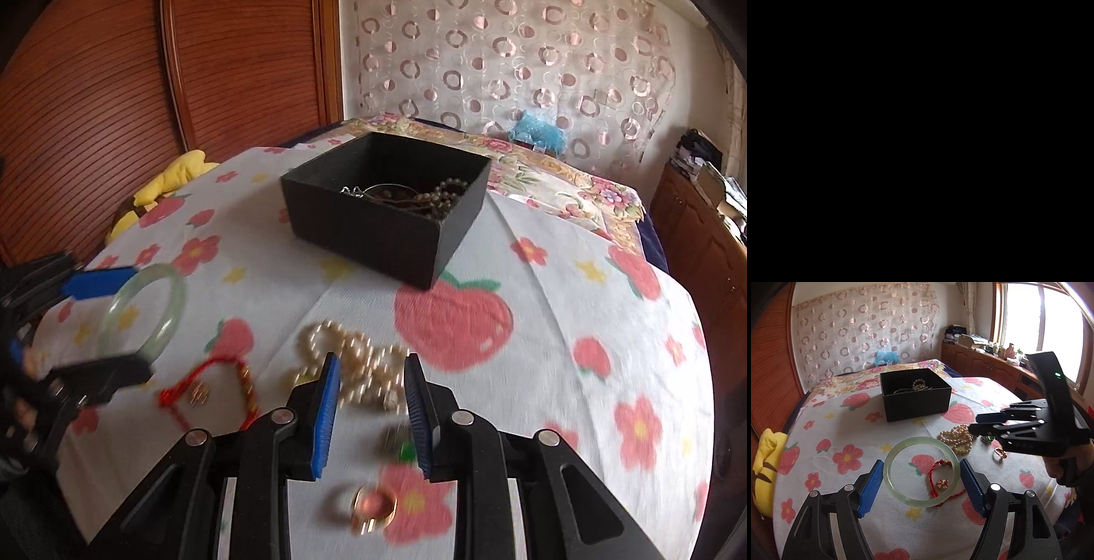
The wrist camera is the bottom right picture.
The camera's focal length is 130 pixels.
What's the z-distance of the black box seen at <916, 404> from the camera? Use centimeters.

23.6cm

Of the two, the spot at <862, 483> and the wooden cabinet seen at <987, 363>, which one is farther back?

the wooden cabinet seen at <987, 363>

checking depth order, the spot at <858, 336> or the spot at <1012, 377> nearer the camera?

the spot at <1012, 377>

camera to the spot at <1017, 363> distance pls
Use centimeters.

104.3cm

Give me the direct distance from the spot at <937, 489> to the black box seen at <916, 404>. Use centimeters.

14.9cm

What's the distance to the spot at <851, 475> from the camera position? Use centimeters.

15.9cm

